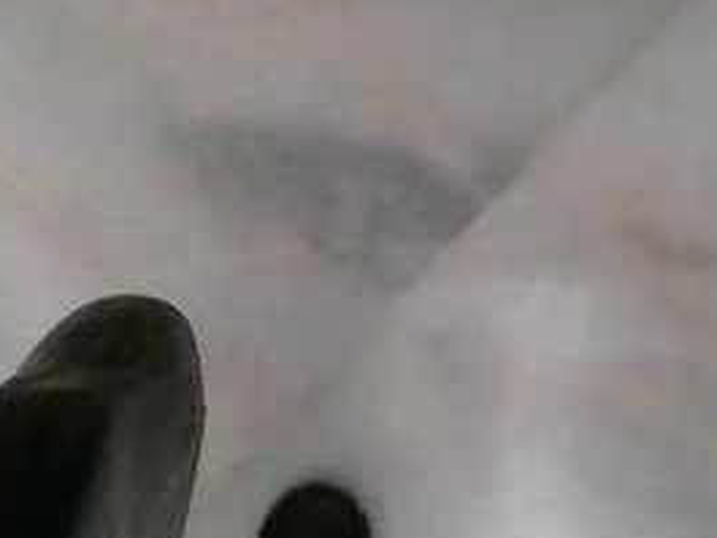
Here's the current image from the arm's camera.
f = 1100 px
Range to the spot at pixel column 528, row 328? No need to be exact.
646 mm.
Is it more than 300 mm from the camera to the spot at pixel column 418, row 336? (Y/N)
Y.
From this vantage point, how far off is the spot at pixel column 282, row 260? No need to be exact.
662 mm.
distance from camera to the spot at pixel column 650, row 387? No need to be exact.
638 mm.
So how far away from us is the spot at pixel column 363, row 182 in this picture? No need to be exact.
661 mm.
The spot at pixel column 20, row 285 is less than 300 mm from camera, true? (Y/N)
N.
